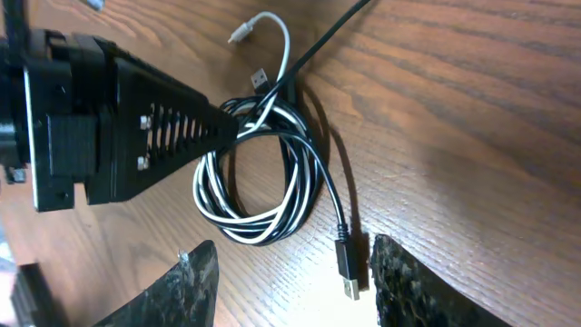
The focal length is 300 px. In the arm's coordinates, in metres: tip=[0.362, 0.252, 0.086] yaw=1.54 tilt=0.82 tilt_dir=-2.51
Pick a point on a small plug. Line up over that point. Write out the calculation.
Small plug: pixel (343, 245)
Going straight down, the gripper lands at: (376, 248)
Gap right in the image ~ -0.016 m
Gap up in the image ~ 0.002 m
Image right, in the arm's axes = (cos(yaw), sin(yaw)) = (cos(1.54), sin(1.54)) = (0.031, 1.000)
Image up, in the arm's axes = (-sin(yaw), cos(yaw)) = (-1.000, 0.031)
Move = gap right * image right + gap up * image up = -0.016 * (0.031, 1.000) + 0.002 * (-1.000, 0.031) = (-0.002, -0.016) m
Goal = tip + move = (0.362, 0.252) + (-0.002, -0.016) = (0.360, 0.236) m
Distance to move = sqrt((-0.002)**2 + (-0.016)**2) = 0.016 m
Lined up to begin with (within 0.02 m)? 0.016 < 0.02, so yes
